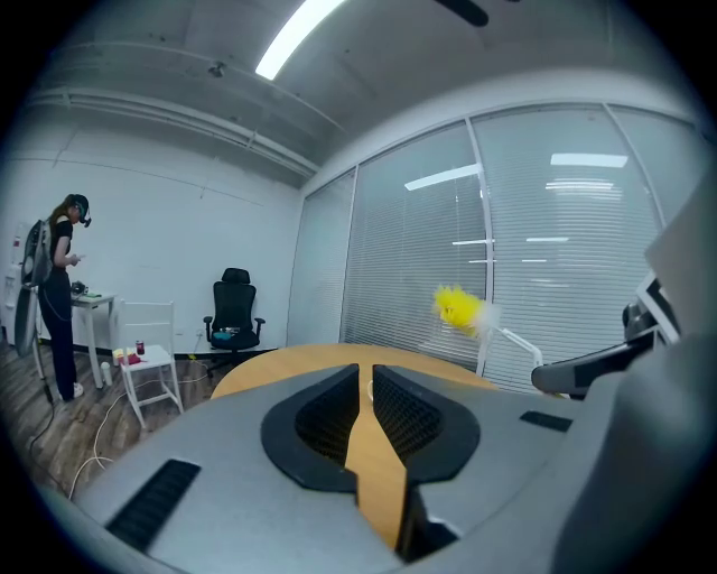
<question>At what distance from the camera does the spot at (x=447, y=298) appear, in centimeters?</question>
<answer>24.6</answer>
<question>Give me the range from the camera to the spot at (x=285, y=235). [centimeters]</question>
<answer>231.4</answer>
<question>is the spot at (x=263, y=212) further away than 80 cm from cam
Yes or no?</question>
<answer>Yes.</answer>
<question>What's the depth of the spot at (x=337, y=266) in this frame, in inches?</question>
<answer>61.7</answer>
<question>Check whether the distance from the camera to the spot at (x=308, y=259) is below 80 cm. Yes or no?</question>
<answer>No.</answer>
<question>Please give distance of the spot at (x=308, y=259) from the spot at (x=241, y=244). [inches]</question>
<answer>38.0</answer>
